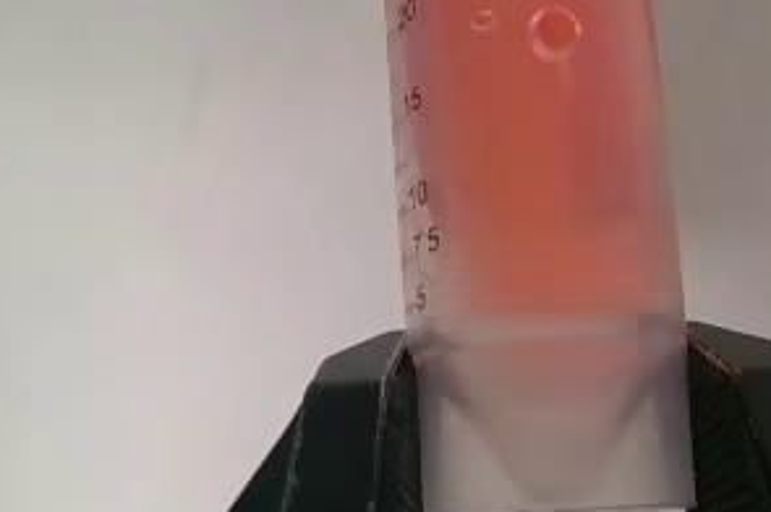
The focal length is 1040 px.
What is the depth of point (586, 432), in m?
0.094
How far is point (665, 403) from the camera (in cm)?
9.5
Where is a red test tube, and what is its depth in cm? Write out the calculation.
Position in the image: (529, 79)
Edge pixels: (393, 105), (659, 87)
Span in pixels = √((659 − 393)² + (105 − 87)²) = 267 px
Physical span ≈ 2.6 cm
Distance = focal length × physical span ÷ span in pixels = 1040 × 2.6 ÷ 267 = 10.1 cm
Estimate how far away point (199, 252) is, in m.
0.189
